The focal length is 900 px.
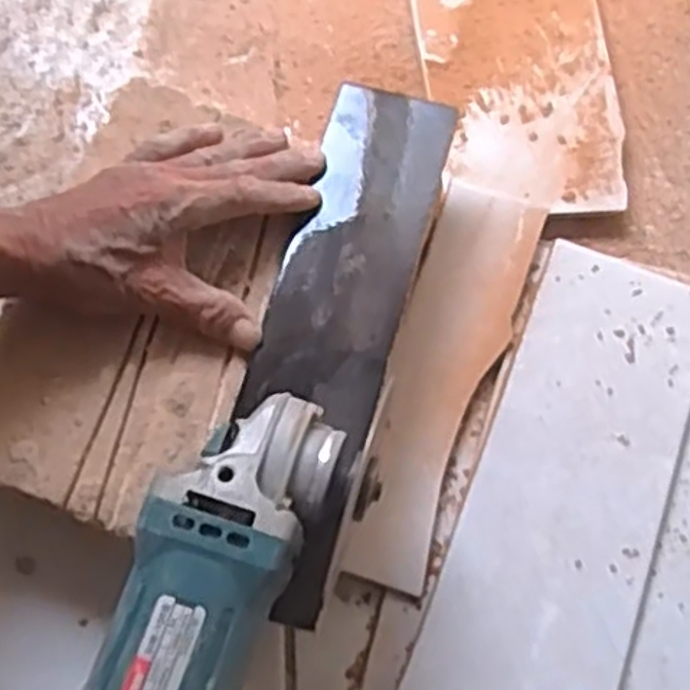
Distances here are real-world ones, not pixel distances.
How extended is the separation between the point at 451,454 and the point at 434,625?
9.7cm

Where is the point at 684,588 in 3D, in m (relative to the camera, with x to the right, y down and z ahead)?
(0.181, 0.129, 0.483)

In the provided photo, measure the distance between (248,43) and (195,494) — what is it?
390mm

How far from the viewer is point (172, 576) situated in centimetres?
36.6

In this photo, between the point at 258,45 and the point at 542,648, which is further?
the point at 258,45

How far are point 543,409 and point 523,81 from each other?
243 millimetres

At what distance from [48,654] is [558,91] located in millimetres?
469

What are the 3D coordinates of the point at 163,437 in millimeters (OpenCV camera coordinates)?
(-90, 45, 461)

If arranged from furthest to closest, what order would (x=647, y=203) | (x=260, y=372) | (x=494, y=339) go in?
1. (x=647, y=203)
2. (x=494, y=339)
3. (x=260, y=372)

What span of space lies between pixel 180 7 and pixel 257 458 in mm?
410

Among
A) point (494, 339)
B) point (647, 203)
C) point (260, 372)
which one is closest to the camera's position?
point (260, 372)

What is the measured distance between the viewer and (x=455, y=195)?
1.870 feet

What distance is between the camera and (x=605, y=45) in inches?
25.05

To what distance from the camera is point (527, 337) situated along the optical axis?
0.524 metres

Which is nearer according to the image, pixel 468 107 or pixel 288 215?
pixel 288 215

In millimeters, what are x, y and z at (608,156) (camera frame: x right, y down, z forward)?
(176, -126, 587)

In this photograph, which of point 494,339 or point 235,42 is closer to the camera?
point 494,339

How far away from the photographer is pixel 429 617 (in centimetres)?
47.3

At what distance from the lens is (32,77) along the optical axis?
635mm

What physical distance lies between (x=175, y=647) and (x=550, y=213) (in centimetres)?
35.2

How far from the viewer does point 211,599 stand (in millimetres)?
364

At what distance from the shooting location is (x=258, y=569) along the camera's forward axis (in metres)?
0.368

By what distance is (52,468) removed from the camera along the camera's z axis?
0.456 metres
